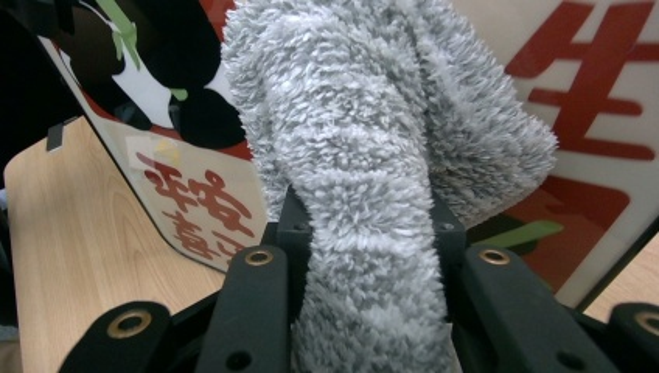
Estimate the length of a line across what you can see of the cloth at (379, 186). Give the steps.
Real span ≈ 8.0 cm
Opposite edges: (263, 186), (538, 186)
Span in pixels = 538 − 263 = 275 px
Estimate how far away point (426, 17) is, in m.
0.079
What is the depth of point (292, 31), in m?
0.081
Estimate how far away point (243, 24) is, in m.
0.087
